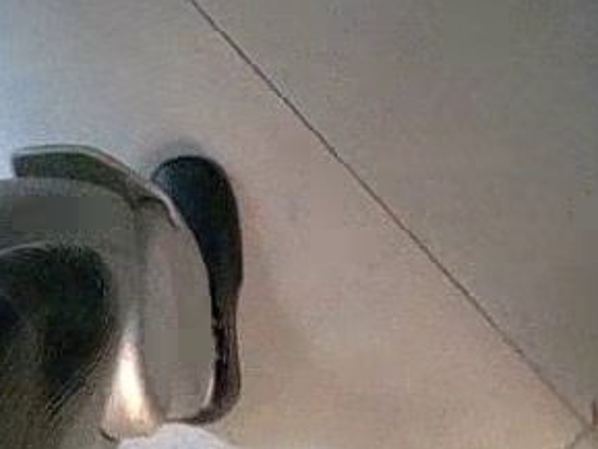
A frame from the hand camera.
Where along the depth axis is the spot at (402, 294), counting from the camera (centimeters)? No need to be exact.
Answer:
61
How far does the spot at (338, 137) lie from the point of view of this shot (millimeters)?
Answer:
602
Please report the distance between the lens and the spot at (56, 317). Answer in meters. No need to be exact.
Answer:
0.09
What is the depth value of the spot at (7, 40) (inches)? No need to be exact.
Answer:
24
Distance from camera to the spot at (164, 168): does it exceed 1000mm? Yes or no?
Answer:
no
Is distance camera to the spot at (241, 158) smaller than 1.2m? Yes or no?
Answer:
yes
